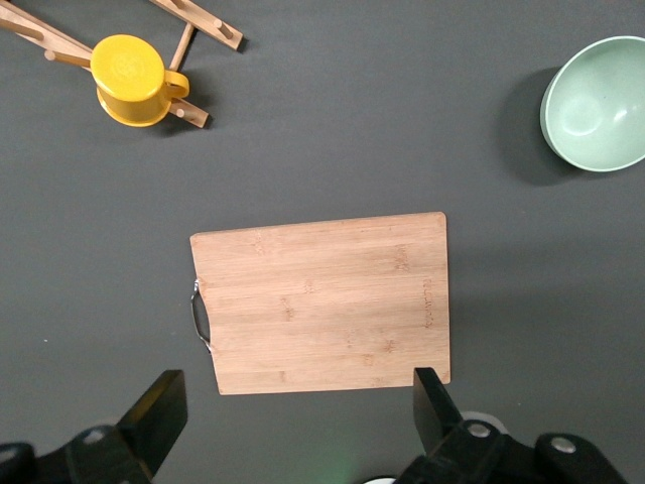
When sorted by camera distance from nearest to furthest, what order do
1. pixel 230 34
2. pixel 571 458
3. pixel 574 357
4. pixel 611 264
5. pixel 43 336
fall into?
pixel 571 458 → pixel 230 34 → pixel 611 264 → pixel 574 357 → pixel 43 336

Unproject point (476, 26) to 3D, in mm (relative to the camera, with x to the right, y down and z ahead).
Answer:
(173, -253, 446)

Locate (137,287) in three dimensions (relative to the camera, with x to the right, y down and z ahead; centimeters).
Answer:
(-26.5, 5.9, 54.7)

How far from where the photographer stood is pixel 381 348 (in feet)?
1.75

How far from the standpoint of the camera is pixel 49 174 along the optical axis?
51.8 centimetres

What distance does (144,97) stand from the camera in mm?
389

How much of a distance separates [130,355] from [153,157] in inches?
11.48

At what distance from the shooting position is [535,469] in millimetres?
97

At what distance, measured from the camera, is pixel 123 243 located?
53.4 centimetres

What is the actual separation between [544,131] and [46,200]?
63.4 cm

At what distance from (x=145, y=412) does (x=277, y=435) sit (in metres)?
0.53

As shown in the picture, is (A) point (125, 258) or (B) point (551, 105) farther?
(A) point (125, 258)

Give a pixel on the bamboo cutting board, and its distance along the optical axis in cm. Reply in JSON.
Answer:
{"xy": [323, 301], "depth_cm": 52.4}

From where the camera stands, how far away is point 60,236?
0.54 metres

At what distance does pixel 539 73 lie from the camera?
1.484 ft

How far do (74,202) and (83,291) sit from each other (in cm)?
12.9

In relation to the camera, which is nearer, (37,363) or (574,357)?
(574,357)

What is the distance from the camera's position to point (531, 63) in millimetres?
451
